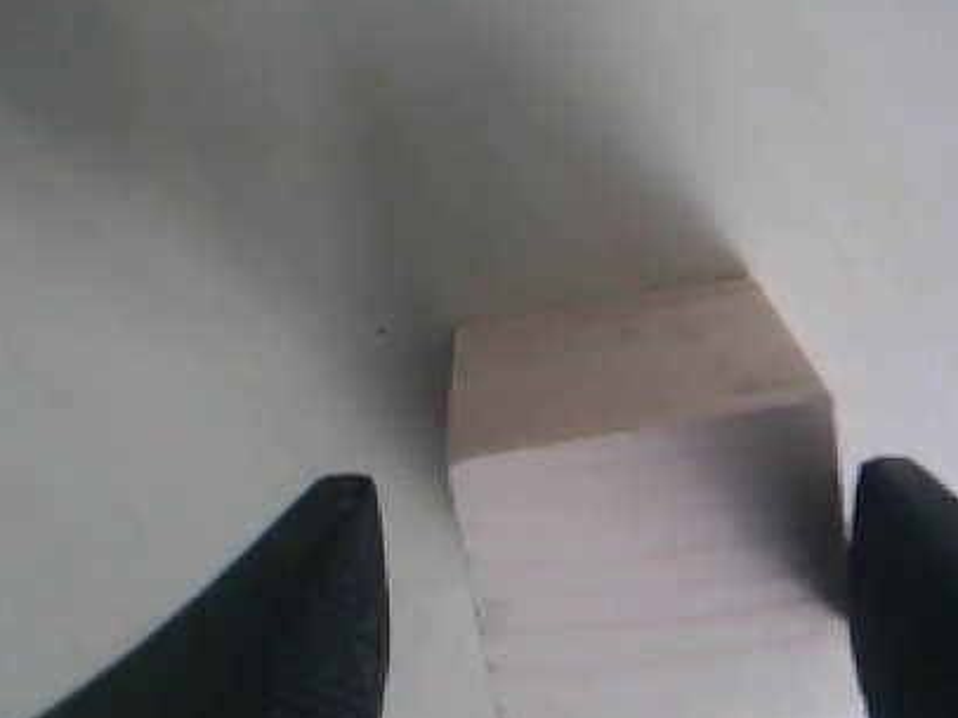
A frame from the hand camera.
Lining up the fingers on the smallest cube means moving them 0.3 cm right and 1.3 cm up.
